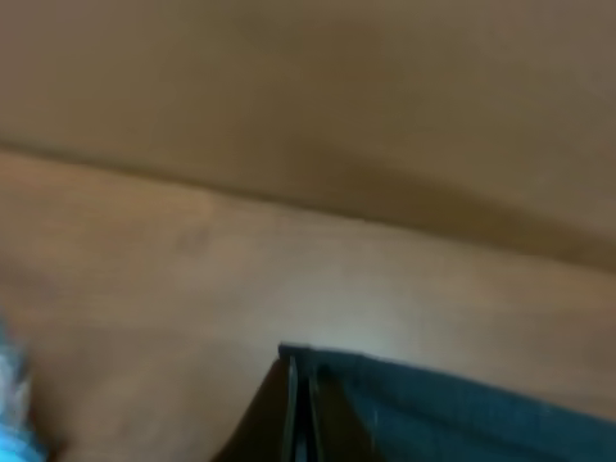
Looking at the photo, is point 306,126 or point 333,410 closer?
point 333,410

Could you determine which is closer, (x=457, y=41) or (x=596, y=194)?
(x=457, y=41)

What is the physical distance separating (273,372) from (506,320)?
1.540ft

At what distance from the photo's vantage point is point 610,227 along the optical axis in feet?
1.42

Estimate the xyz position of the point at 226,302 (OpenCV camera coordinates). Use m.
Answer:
(-0.086, 0.076, 0.441)

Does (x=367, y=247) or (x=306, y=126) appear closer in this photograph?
(x=306, y=126)

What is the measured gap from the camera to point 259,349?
0.43 m

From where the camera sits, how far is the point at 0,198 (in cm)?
44.7

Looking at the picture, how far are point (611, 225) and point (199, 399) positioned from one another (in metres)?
0.45

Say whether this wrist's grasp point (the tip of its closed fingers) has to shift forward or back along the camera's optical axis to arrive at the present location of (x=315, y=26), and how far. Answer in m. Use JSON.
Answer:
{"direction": "forward", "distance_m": 0.168}

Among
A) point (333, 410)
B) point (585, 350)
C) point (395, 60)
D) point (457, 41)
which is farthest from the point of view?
point (585, 350)

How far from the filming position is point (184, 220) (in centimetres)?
47.1

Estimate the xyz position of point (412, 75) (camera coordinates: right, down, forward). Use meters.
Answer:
(0.072, -0.107, 0.287)

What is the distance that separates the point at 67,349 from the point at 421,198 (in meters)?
0.39

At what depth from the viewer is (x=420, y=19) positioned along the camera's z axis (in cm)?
24.7

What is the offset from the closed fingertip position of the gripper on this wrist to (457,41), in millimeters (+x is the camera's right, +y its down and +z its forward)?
(94, -151, 161)

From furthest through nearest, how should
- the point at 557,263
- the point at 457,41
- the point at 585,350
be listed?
the point at 557,263 > the point at 585,350 > the point at 457,41

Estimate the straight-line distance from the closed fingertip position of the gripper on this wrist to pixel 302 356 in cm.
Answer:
35.6

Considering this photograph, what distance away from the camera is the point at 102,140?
1.430 feet

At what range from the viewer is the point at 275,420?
6.5 centimetres

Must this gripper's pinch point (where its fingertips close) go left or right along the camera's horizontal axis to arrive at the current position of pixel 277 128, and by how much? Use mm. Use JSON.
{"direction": "left", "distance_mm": 25}

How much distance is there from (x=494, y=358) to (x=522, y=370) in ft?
0.11

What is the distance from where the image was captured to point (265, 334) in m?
0.43

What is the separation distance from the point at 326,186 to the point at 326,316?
0.458ft

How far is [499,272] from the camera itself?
0.51m

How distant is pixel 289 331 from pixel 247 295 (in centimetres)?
5.9

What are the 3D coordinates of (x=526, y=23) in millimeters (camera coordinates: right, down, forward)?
(125, -118, 237)
